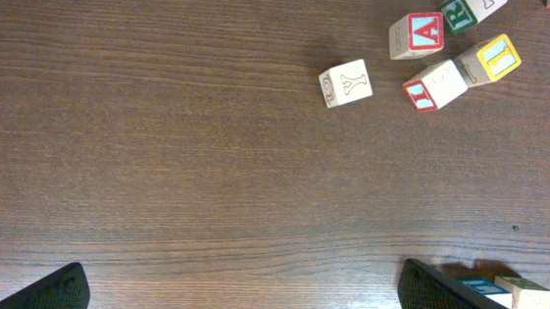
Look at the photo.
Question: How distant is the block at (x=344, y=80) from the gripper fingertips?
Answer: I estimate 8.2 in.

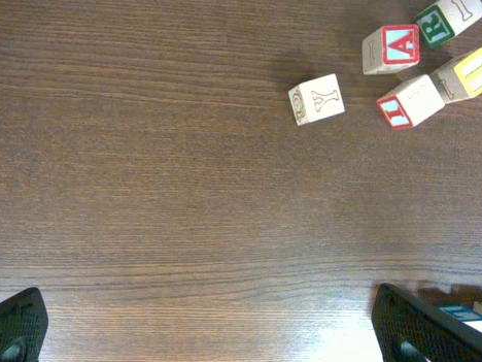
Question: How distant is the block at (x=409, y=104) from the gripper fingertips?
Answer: I estimate 9.8 in.

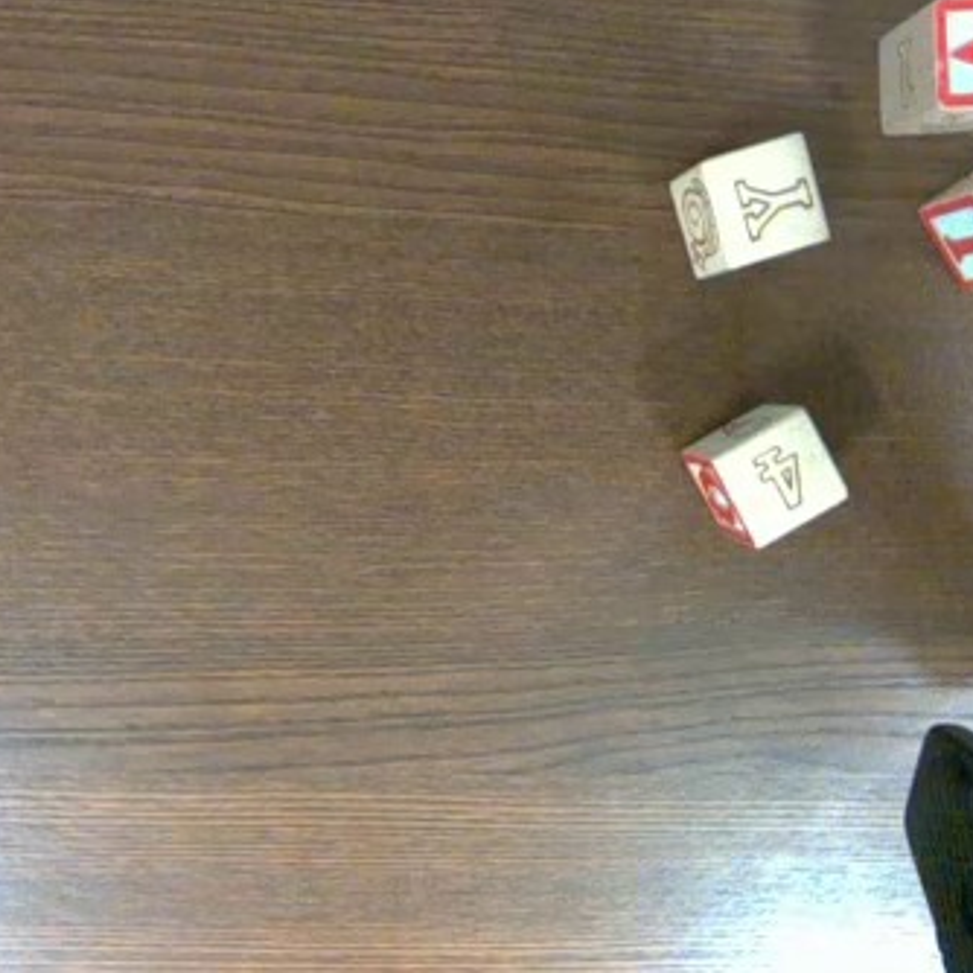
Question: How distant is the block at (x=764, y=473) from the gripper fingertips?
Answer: I estimate 7.5 in.

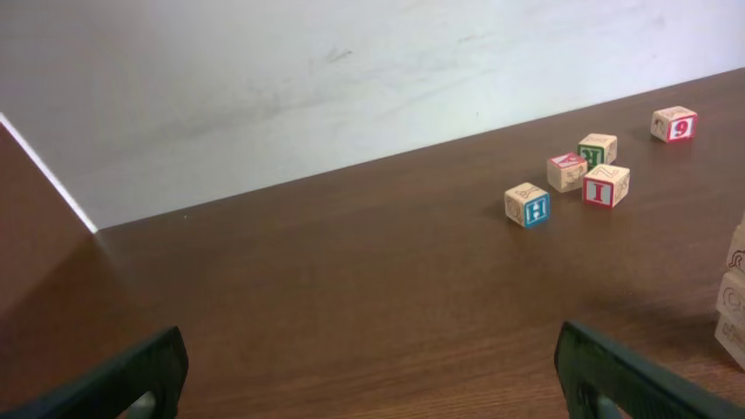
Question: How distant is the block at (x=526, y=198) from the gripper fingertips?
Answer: I estimate 12.6 in.

